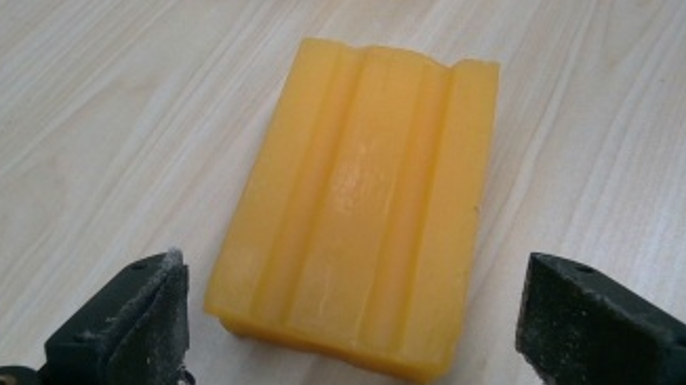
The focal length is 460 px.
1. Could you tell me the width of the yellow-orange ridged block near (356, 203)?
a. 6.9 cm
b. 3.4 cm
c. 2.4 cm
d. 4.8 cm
a. 6.9 cm
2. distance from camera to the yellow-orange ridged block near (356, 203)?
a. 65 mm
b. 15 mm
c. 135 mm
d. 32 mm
c. 135 mm
